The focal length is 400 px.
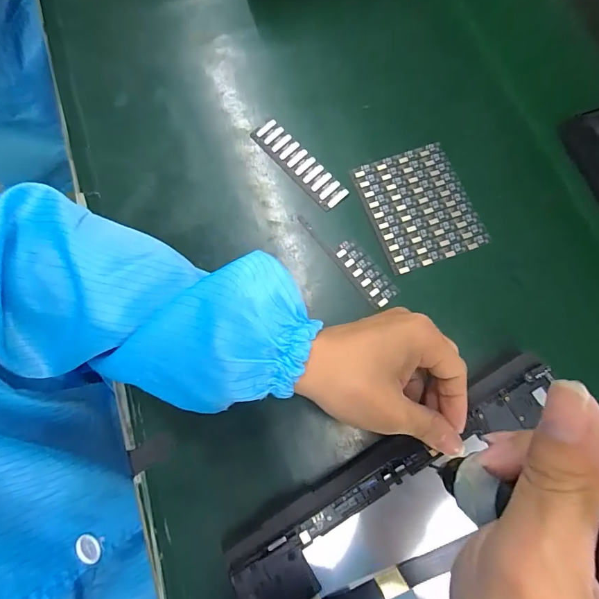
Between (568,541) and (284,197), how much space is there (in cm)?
28.1

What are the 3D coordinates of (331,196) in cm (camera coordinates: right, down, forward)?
(2.6, -8.4, 32.8)

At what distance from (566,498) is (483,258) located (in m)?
0.245

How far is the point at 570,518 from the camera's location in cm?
11.3

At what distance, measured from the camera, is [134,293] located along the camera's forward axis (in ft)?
0.782

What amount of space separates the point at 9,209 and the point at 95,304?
84 mm

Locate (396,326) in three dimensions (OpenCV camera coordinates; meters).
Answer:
(0.056, 0.015, 0.231)

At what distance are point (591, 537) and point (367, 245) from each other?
236 millimetres

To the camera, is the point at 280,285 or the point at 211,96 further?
the point at 211,96

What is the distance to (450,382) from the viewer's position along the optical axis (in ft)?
0.803

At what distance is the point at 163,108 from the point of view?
0.358m

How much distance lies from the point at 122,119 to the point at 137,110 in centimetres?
1.6

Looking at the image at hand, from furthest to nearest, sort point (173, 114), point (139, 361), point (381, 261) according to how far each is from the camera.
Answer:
point (173, 114)
point (381, 261)
point (139, 361)

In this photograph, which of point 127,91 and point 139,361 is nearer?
point 139,361

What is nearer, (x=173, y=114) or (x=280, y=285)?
(x=280, y=285)

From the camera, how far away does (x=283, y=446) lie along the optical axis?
28.5 centimetres

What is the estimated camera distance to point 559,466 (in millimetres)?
117

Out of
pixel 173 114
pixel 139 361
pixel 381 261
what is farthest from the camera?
pixel 173 114

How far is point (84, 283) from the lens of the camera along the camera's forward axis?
0.762 feet

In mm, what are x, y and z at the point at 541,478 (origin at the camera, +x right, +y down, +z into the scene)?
(72, 53, 119)

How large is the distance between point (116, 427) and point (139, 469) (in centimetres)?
15.2

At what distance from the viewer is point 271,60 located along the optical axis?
1.207ft

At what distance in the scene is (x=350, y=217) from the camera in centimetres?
32.5
